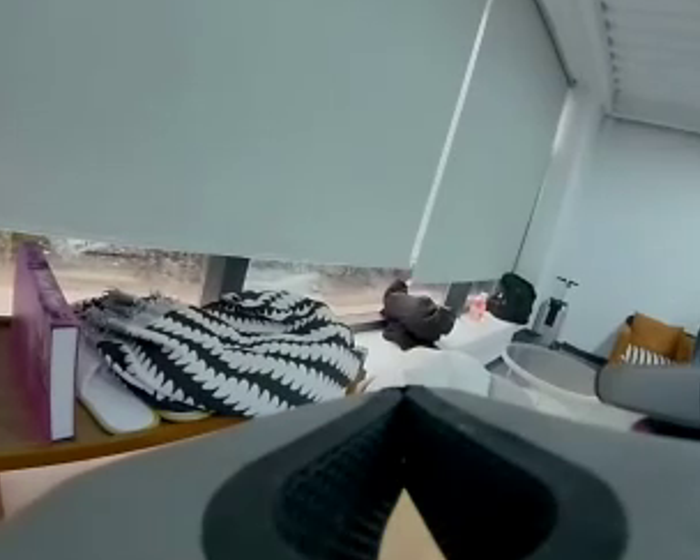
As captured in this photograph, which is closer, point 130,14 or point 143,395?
point 143,395

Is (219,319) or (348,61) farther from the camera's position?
(348,61)

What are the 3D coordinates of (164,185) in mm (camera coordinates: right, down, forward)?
(-445, -210, 766)

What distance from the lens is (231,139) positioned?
0.825m

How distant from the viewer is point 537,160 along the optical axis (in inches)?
95.91

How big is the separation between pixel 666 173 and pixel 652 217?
508mm

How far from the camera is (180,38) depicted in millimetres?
634

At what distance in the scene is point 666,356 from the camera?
8.327 feet

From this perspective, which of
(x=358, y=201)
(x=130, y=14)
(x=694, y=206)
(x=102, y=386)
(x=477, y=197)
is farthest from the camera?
(x=694, y=206)

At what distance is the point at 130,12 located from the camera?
54.2 cm

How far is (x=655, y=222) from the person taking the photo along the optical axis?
2755 mm

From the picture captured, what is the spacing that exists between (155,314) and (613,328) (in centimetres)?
399.3

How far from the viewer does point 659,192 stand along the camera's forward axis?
2701 mm

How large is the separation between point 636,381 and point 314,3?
1.077 metres

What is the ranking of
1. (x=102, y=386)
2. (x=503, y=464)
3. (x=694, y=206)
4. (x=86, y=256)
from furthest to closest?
(x=694, y=206) → (x=86, y=256) → (x=102, y=386) → (x=503, y=464)

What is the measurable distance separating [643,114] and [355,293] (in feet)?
12.075

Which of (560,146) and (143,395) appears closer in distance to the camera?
(143,395)

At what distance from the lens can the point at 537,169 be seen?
2.513 meters

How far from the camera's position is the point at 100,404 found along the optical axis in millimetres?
423

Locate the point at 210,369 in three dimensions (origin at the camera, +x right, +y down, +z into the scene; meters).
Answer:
(-0.196, 0.129, 0.485)

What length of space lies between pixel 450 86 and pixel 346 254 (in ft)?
2.873

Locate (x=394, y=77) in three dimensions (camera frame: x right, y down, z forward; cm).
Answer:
(15.0, -72.3, 109.8)
